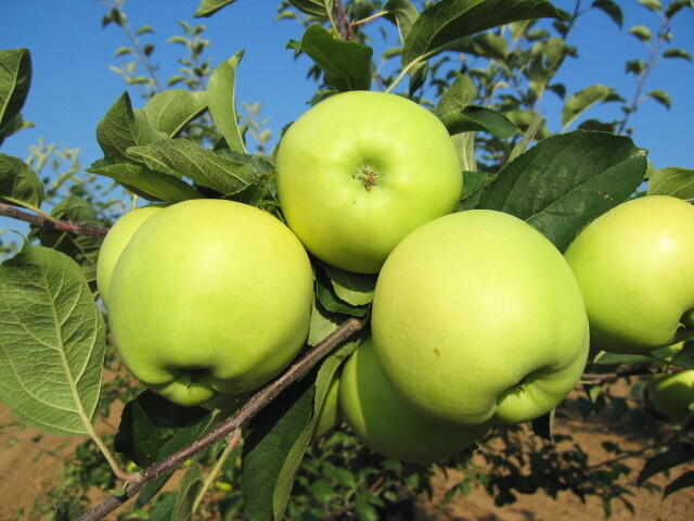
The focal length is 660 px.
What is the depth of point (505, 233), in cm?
22.9
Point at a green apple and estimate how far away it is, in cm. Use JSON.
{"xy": [478, 320], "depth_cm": 21.5}
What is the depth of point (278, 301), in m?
0.231
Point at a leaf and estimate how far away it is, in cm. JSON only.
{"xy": [567, 182], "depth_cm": 25.8}
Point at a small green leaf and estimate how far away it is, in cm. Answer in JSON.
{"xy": [194, 164], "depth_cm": 24.4}
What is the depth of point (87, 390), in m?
0.259
